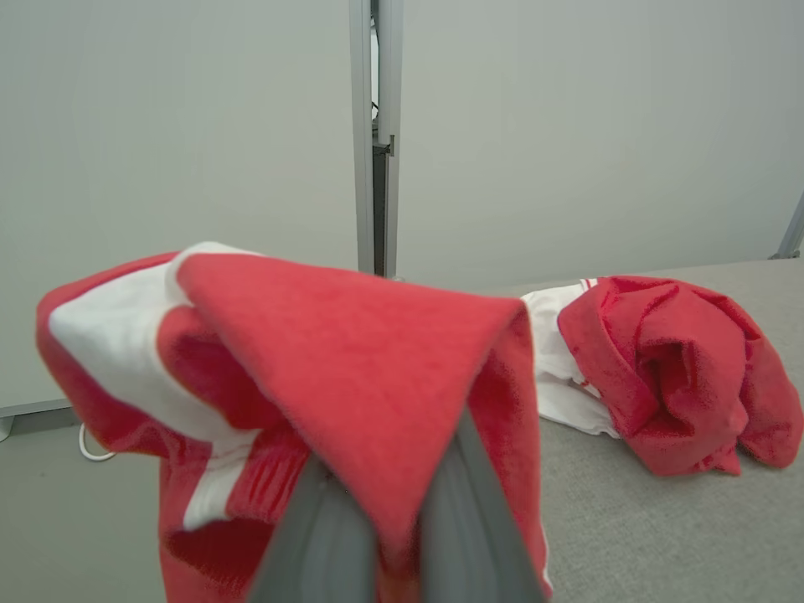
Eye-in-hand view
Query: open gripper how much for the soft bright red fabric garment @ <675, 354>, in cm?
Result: Approximately 9.3 centimeters.
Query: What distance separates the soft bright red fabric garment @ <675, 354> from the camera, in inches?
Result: Maybe 8.7 inches.
